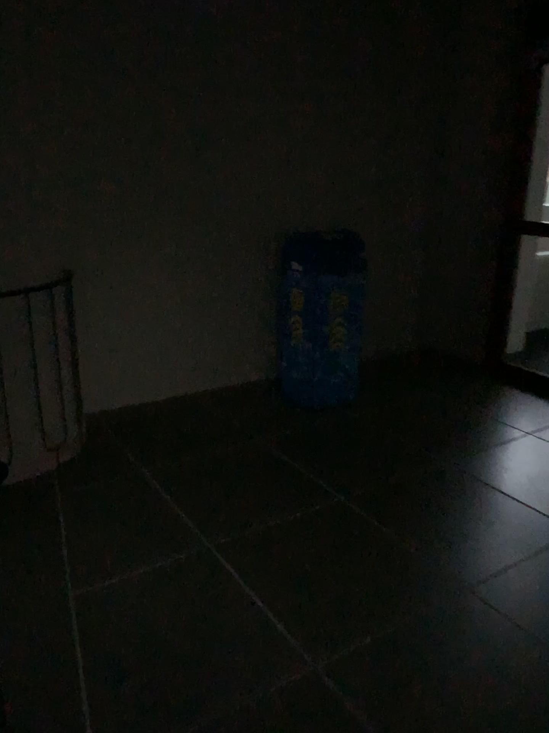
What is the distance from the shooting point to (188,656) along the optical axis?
189 cm

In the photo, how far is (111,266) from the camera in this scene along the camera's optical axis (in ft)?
11.0

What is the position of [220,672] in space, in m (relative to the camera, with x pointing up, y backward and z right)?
(-0.94, -1.83, -0.16)

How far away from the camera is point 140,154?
129 inches

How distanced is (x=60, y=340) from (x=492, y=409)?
2628 millimetres

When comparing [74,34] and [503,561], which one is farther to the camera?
[74,34]

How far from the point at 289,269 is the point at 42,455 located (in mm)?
1792

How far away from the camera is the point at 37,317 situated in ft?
10.6

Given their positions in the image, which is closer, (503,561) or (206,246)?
(503,561)

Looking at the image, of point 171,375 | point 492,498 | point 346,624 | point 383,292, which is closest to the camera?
point 346,624

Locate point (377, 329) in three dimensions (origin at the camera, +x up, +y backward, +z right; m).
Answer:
(0.22, -4.50, 0.77)

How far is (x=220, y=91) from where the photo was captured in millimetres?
3408

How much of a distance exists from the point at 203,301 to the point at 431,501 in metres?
1.79

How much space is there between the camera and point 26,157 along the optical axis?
9.79ft

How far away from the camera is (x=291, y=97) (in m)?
3.65

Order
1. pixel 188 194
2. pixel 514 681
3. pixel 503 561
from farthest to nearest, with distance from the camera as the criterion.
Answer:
pixel 188 194
pixel 503 561
pixel 514 681

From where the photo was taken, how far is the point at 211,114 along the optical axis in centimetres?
342

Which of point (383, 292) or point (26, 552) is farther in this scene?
point (383, 292)

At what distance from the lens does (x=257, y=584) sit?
2.21 meters

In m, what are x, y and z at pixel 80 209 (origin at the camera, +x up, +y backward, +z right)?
(0.78, -3.19, -1.01)

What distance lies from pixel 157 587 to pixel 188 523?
407 mm

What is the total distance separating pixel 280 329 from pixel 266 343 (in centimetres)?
15

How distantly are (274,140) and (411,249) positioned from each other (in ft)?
4.63
